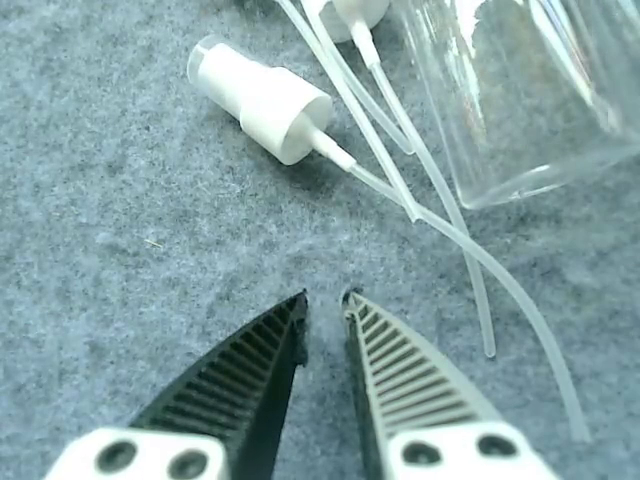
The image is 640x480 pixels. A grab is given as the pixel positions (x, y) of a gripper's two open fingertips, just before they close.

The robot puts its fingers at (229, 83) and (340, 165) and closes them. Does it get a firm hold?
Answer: No

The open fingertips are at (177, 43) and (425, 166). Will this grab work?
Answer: Yes

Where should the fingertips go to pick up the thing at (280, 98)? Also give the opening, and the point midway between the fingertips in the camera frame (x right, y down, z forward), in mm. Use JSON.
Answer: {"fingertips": [[253, 173], [315, 70]], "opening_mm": 36, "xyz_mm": [-11, -35, 138]}

